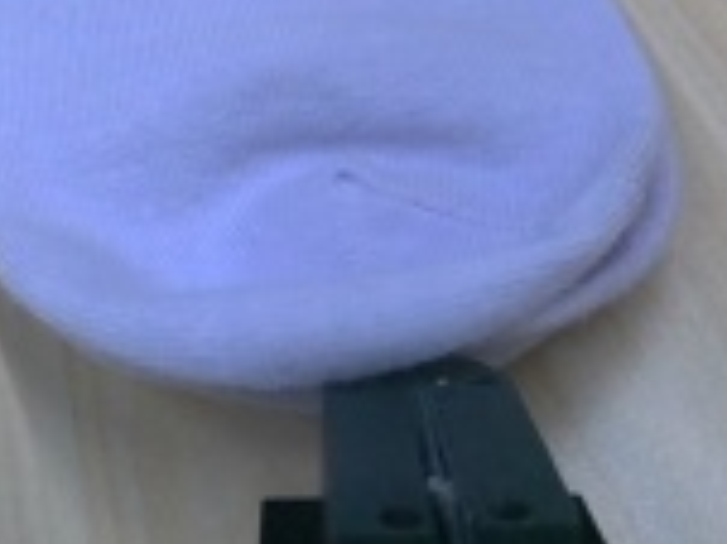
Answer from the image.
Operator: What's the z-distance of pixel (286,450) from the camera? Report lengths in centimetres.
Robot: The depth is 11.7 centimetres.
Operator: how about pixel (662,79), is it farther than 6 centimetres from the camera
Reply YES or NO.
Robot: YES.
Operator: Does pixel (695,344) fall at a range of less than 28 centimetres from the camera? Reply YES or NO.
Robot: YES.
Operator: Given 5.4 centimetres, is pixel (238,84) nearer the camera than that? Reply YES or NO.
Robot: NO.
